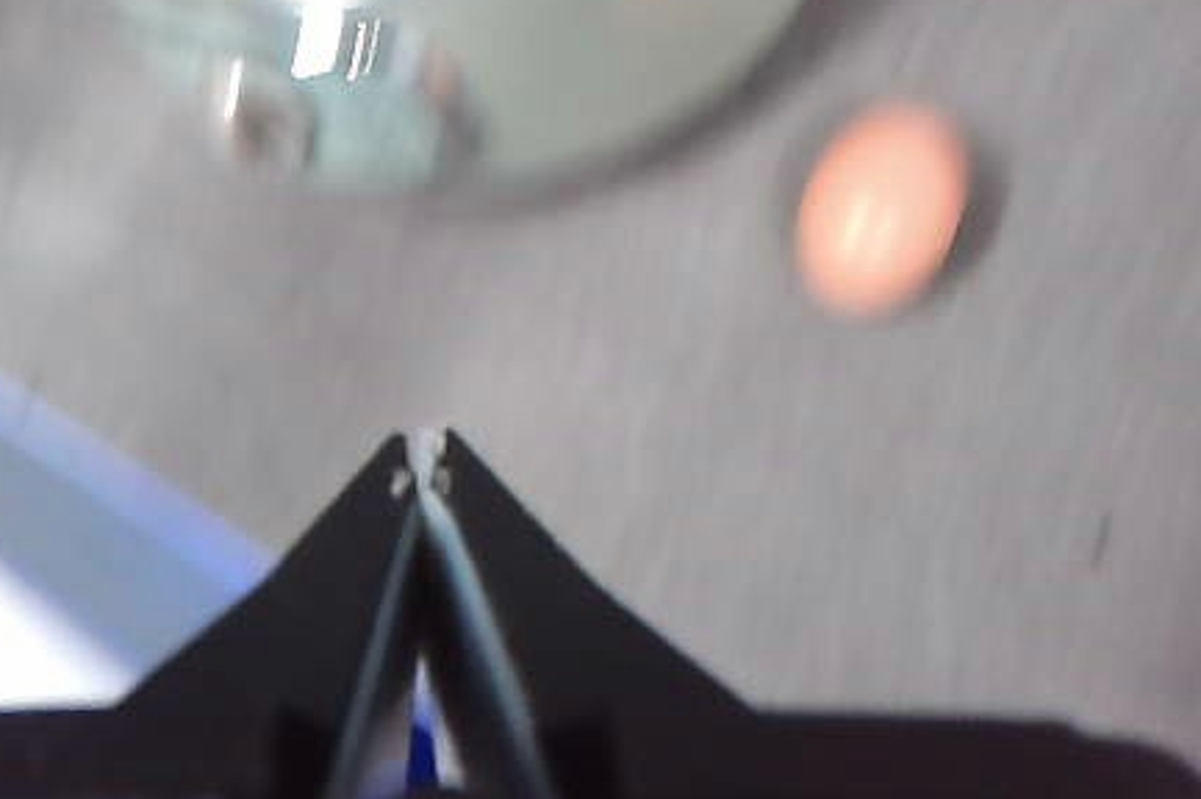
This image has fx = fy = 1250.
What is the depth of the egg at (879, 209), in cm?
34.2
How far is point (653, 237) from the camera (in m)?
0.411
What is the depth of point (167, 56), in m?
0.388
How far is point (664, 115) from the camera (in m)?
0.389
